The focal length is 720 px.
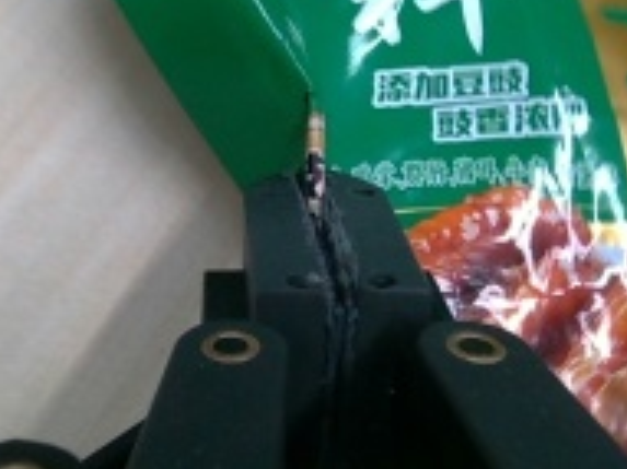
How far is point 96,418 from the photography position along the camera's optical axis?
4.41 inches

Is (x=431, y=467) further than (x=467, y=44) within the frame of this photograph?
No

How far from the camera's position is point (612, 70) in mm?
125

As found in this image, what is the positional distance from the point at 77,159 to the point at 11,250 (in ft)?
0.066

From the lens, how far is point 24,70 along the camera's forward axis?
0.129 metres

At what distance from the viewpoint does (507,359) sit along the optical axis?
0.241 ft

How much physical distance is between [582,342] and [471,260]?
0.018m

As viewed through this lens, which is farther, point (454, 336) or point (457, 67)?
point (457, 67)

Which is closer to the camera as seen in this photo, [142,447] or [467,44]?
[142,447]

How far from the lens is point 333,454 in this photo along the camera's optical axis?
82 millimetres

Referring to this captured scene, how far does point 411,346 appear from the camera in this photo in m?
0.075

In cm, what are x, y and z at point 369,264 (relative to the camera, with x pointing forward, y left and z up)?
(8.2, -0.6, -0.3)

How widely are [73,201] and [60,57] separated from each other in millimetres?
30

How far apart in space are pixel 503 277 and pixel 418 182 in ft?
0.057

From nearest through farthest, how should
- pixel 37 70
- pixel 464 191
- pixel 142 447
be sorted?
1. pixel 142 447
2. pixel 464 191
3. pixel 37 70

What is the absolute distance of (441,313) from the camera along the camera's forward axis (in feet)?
0.277

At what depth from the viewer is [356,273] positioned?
81 millimetres

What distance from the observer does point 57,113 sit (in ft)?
0.418

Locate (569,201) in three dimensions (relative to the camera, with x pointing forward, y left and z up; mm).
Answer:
(104, -36, 5)

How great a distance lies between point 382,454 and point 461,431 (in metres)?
0.020

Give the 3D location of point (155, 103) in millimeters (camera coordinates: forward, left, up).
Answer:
(131, 30, 25)

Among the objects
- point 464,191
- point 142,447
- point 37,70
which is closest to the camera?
point 142,447

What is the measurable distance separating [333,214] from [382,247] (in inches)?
0.39
